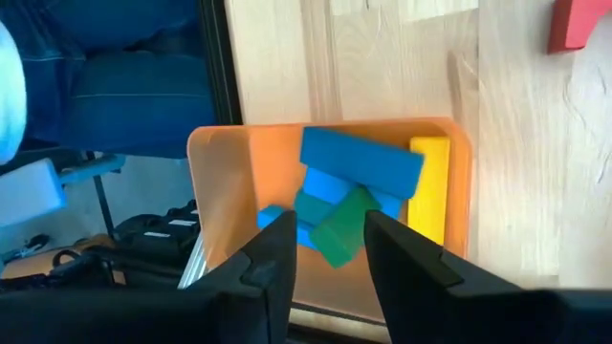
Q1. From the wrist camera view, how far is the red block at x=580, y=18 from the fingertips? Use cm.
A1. 15.7 cm

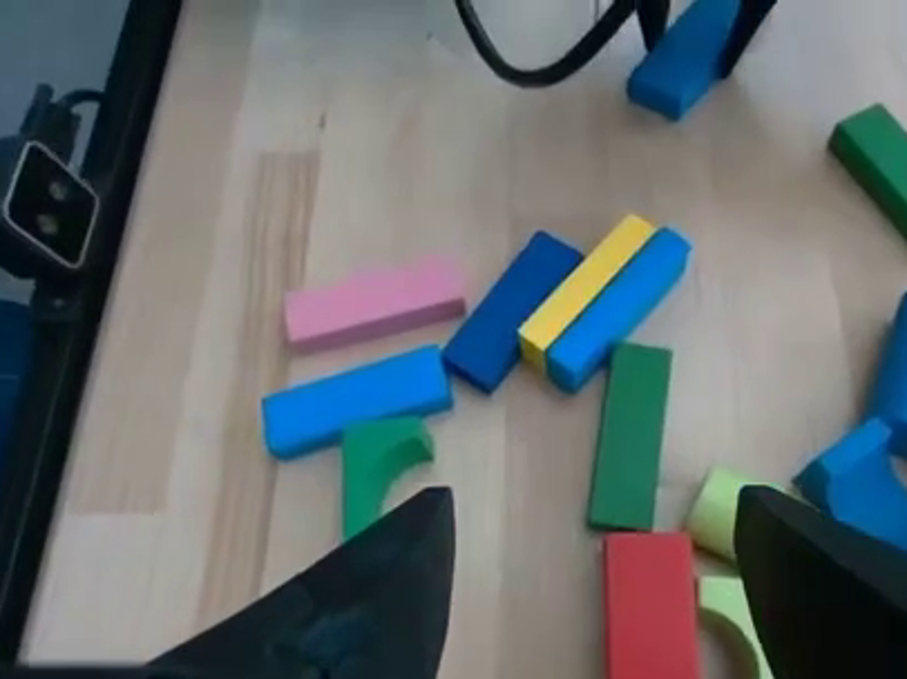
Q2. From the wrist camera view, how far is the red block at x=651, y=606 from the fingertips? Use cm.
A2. 14.3 cm

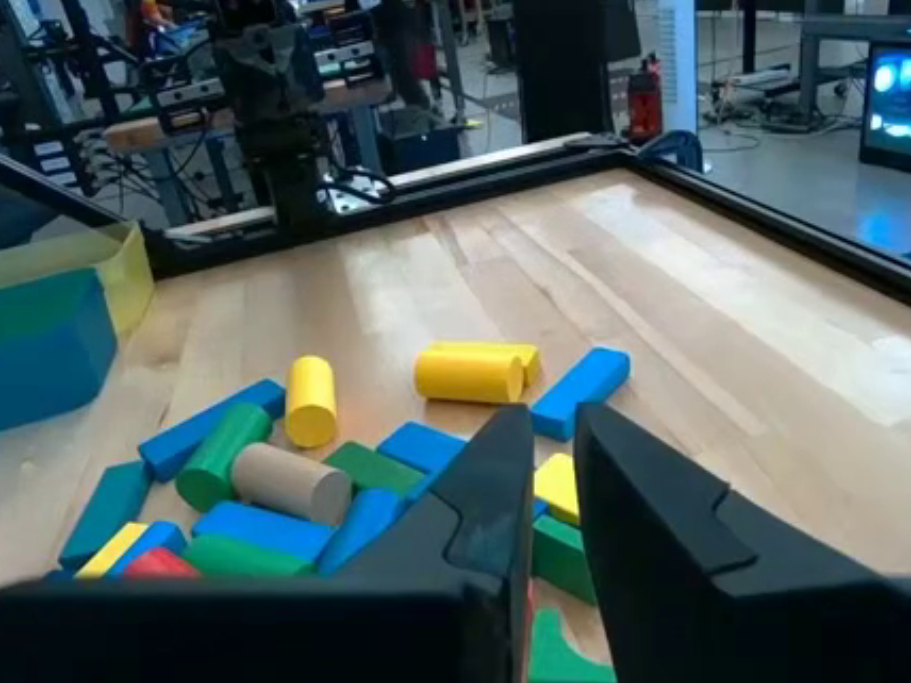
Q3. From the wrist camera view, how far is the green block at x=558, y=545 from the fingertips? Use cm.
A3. 18.5 cm

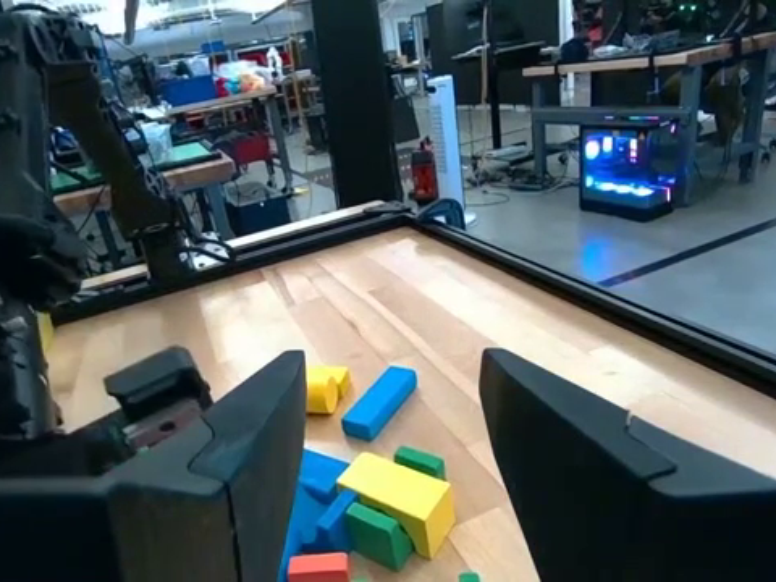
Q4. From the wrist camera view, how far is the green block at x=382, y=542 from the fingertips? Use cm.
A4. 20.2 cm

